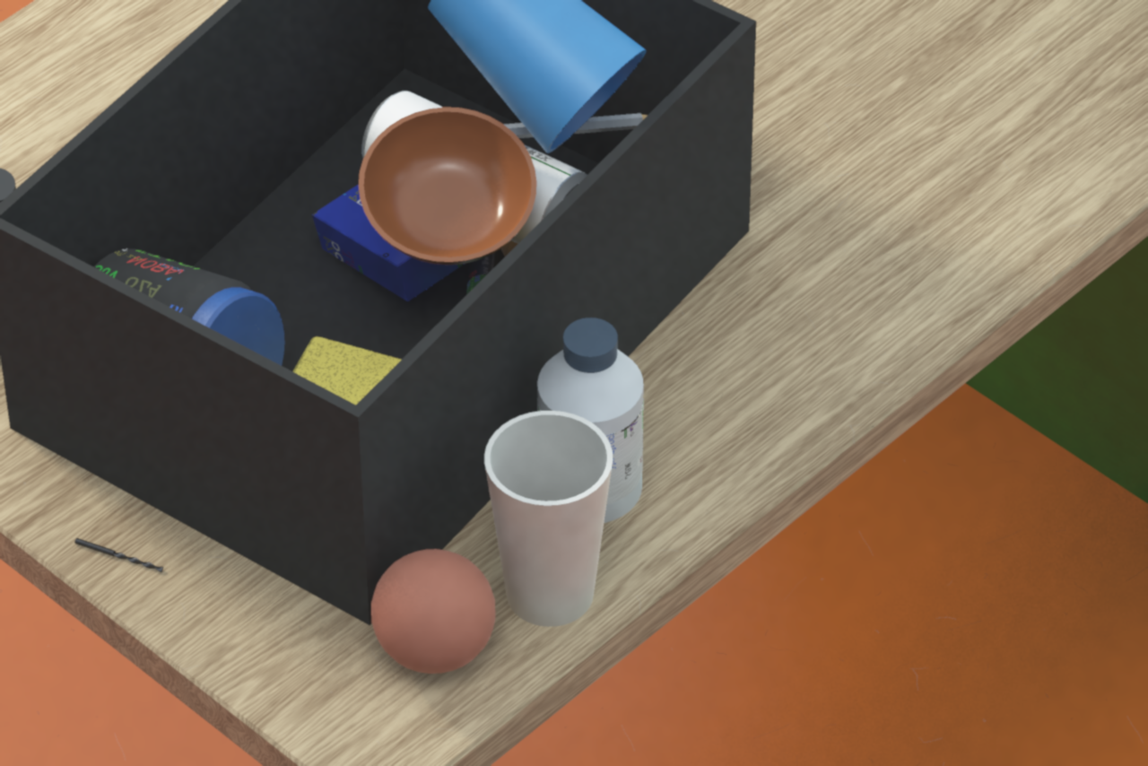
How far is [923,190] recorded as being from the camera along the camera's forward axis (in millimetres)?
2812

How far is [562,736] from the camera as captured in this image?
3332mm

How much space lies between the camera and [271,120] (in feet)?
9.087

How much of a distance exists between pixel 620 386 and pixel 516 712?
19.0 centimetres

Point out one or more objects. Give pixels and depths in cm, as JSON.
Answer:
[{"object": "ball", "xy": [433, 611], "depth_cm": 250.4}]

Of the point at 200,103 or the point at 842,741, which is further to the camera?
the point at 842,741

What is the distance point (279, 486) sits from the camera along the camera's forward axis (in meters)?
2.543

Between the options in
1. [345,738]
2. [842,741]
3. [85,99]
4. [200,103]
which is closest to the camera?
[345,738]

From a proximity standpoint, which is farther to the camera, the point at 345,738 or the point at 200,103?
the point at 200,103

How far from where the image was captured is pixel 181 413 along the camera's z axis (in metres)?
2.557

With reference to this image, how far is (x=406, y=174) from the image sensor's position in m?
2.654

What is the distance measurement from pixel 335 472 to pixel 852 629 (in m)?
0.970

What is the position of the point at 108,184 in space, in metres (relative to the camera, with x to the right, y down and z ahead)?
(-0.265, -0.113, 2.642)

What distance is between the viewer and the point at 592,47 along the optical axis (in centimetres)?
260.9

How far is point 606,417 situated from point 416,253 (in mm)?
145

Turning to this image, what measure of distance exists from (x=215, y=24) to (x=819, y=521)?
94.8cm

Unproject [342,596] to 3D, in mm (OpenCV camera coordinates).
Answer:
(-129, 119, 2575)

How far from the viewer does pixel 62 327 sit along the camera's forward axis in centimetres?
257.6
